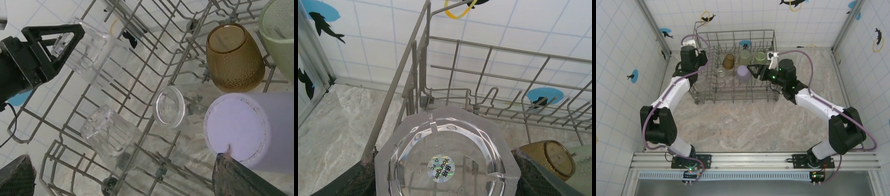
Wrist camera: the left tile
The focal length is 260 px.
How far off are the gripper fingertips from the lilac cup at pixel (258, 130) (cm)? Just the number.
14.1
